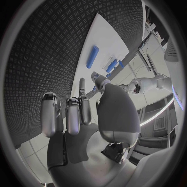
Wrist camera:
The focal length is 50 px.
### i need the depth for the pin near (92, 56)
The z-distance from the camera to the pin near (92, 56) is 10.3 centimetres.

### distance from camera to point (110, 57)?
Point (110, 57) sits 17.7 centimetres from the camera.

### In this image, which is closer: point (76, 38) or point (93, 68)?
Between point (76, 38) and point (93, 68), the one closer to the camera is point (76, 38).

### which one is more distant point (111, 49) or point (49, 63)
Of point (111, 49) and point (49, 63), the more distant from the viewpoint is point (111, 49).

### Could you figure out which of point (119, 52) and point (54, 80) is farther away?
Given point (119, 52) and point (54, 80), the farther one from the lens is point (119, 52).

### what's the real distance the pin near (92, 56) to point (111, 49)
The distance of the pin near (92, 56) from point (111, 49) is about 9.5 centimetres.

